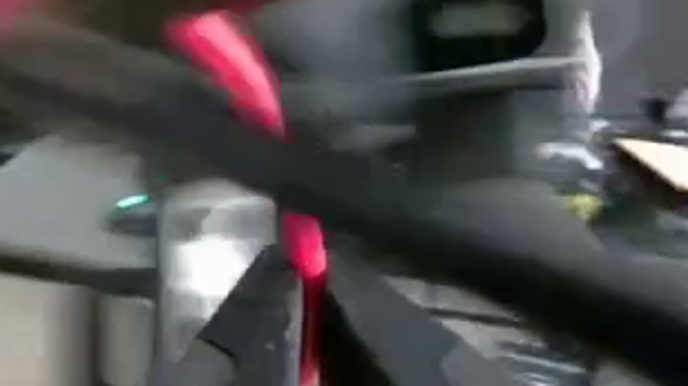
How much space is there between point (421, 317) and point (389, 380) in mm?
15

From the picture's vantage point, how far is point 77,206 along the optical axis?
0.89m

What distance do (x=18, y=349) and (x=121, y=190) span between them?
141.0cm

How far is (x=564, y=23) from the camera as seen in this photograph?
0.547 ft

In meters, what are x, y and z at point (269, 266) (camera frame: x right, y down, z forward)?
(-0.010, 0.010, 0.097)

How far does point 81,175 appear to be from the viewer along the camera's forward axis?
0.98 meters

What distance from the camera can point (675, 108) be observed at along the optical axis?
238.8 centimetres

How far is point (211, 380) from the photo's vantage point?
2.60 inches

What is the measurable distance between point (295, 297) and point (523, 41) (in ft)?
0.34

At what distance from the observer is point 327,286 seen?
0.301 feet

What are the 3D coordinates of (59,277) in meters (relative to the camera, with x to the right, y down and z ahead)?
(-0.324, 0.097, 0.789)

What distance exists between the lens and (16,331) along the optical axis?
2.17 metres

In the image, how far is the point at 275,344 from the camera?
0.07 m

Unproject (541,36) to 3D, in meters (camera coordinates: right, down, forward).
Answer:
(0.044, -0.035, 0.167)

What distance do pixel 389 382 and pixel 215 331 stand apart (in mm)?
20

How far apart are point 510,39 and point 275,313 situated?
0.11 m

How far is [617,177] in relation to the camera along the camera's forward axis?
7.516ft
